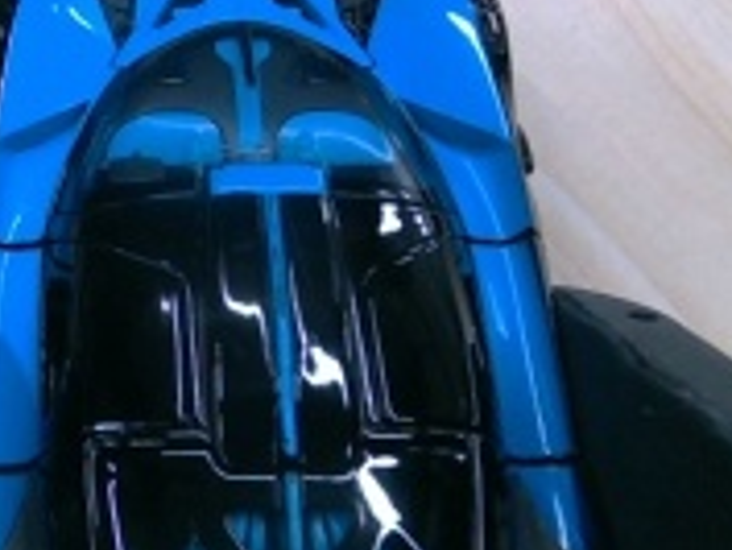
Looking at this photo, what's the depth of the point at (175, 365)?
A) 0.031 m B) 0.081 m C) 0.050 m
B
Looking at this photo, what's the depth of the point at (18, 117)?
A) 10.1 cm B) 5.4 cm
A
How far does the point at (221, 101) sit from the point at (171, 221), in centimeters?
2.1 cm
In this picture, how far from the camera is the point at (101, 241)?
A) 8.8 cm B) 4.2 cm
A
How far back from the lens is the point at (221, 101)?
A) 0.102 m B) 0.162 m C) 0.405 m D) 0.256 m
A
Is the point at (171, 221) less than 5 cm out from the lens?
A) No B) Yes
A
